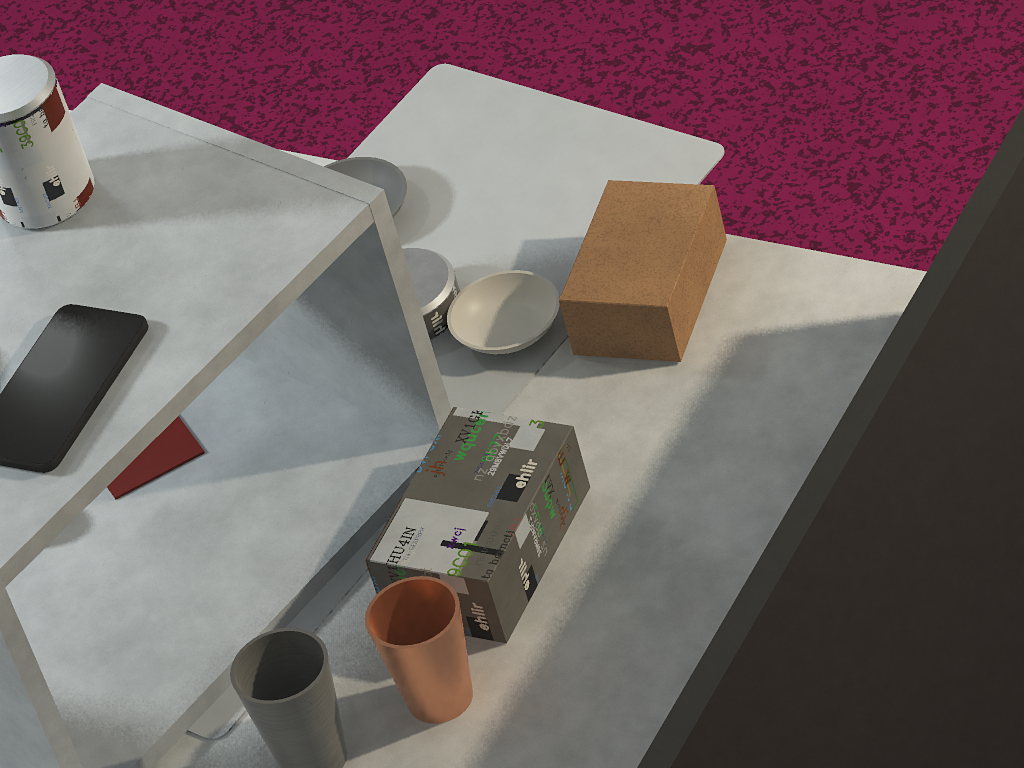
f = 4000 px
What distance is the bowl located at (503,311) from the camera at, in feet? Number only. Answer: 10.2
What's the minimum gripper opening that fits around the box located at (643,270), in feet? Number only. Answer: 0.3
Estimate the actual length of the box located at (643,270). Report lengths in feet. Number only. Answer: 0.5
Tell me the distance between the camera and the cup located at (291,698). Report lengths in feet. Number only. Answer: 9.0
